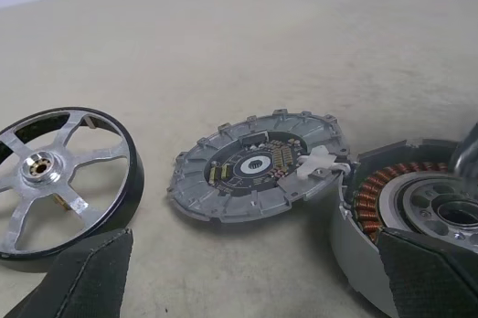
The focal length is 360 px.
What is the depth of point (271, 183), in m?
0.158
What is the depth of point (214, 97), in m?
0.247
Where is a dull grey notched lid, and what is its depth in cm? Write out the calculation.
Pixel: (237, 176)
Edges: (168, 193), (344, 141)
Size in pixels = √((344 − 168)² + (193 − 141)²) = 184 px
Real size ≈ 8.4 cm
Depth = focal length × real size ÷ size in pixels = 360 × 8.4 ÷ 184 = 16.4 cm
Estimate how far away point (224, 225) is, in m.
0.168
